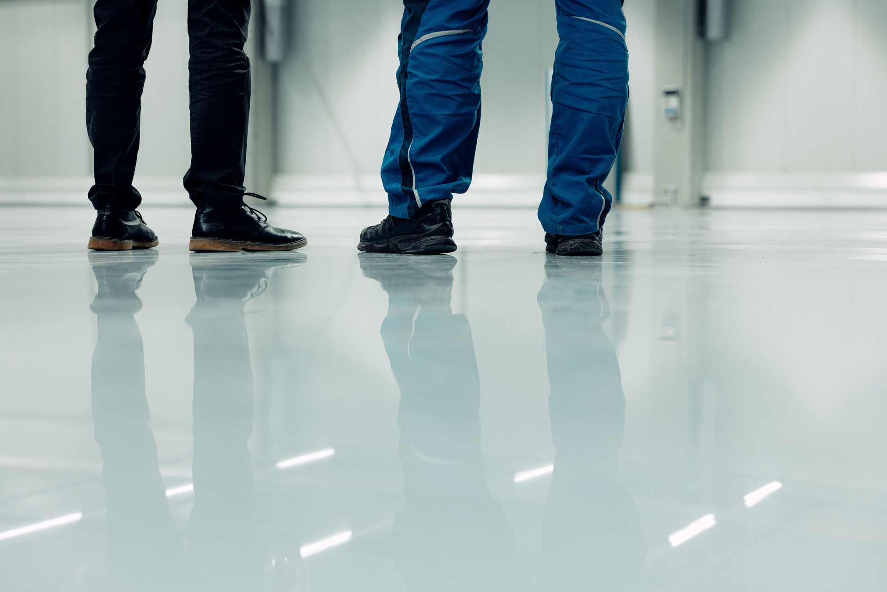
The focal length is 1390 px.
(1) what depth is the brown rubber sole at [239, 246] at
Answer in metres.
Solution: 3.48 m
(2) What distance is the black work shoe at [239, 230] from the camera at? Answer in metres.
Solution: 3.44 m
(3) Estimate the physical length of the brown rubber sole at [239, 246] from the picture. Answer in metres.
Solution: 0.29 m
